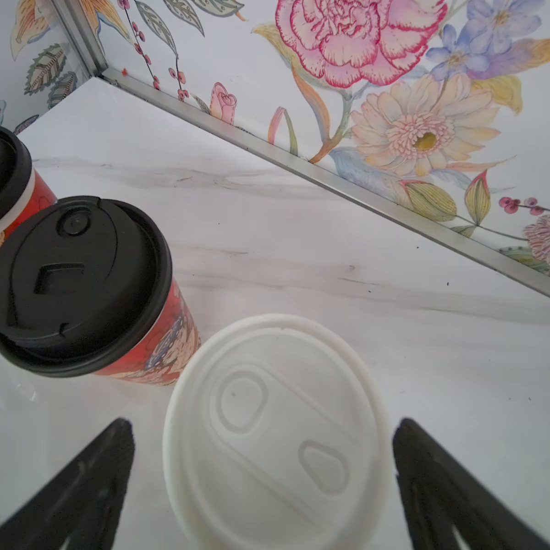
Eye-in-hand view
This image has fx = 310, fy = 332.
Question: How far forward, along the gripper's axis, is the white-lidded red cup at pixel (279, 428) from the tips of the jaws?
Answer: 11 millimeters

